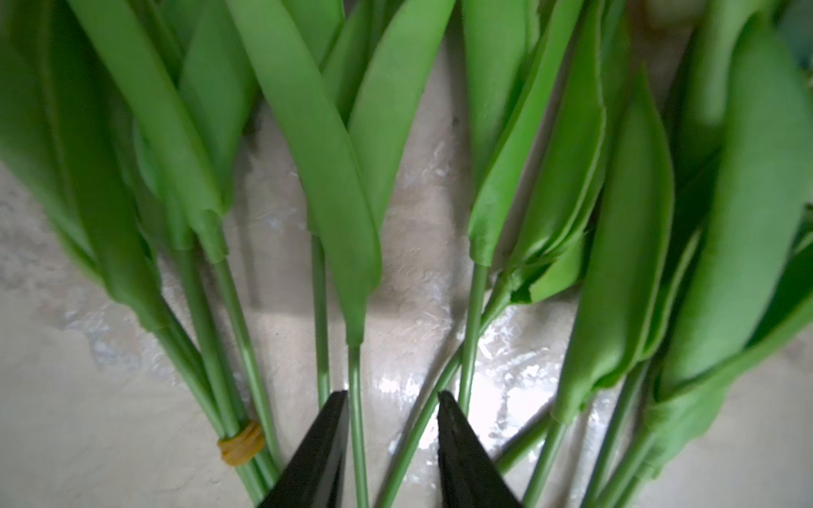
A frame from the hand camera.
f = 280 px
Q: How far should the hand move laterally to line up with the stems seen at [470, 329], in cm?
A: right: 3.1 centimeters
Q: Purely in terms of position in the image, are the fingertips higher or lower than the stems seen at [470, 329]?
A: lower
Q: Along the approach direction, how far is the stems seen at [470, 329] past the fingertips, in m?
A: ~0.020 meters
